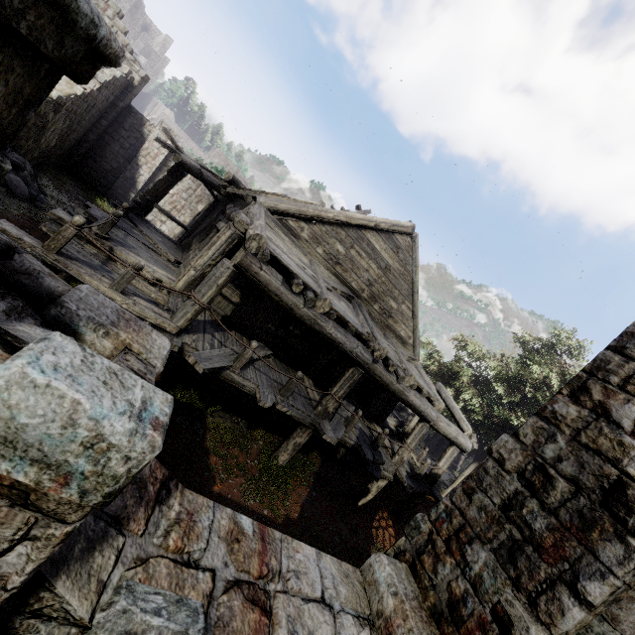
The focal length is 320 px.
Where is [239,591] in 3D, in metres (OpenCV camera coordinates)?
(-0.53, 1.86, 2.15)

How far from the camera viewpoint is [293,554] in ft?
8.74

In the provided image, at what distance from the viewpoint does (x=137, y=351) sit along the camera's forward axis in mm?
1813

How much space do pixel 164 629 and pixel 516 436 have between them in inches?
137

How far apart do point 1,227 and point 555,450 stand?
26.1ft

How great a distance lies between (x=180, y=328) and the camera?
21.6 feet

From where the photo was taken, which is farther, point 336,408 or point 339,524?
point 336,408

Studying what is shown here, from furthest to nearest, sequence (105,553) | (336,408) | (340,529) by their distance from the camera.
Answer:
(336,408) → (340,529) → (105,553)

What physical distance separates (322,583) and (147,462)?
255 cm

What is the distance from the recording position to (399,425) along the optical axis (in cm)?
1561

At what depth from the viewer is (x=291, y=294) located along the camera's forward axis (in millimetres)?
7355

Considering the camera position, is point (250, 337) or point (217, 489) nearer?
point (217, 489)

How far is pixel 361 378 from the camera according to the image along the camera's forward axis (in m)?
12.0

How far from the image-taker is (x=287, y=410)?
7.75 metres

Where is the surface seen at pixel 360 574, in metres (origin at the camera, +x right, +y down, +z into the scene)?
(0.43, 2.55, 3.14)

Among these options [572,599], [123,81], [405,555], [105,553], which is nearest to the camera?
[105,553]

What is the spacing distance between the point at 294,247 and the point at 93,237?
189 inches

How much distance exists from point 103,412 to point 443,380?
21.7m

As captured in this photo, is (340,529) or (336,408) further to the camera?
(336,408)

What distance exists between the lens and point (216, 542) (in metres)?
2.24

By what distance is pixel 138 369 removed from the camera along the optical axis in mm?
1551

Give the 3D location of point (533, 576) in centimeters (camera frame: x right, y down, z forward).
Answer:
(183, 220, 269)

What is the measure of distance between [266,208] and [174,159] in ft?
15.9
